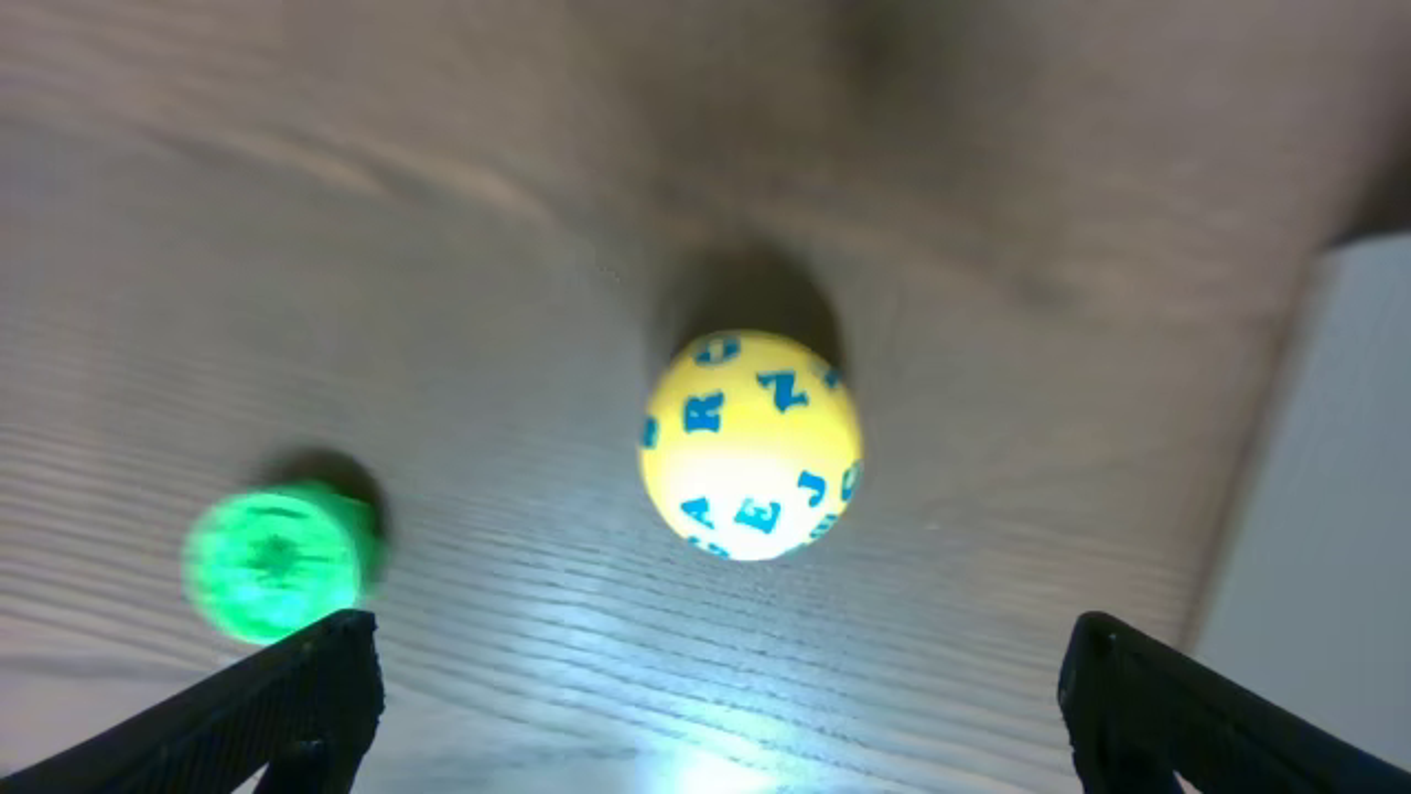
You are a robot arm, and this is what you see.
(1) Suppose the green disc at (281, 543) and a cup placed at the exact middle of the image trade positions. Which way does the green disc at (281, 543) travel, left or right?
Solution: Right
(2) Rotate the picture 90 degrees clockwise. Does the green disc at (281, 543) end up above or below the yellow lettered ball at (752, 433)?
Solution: Above
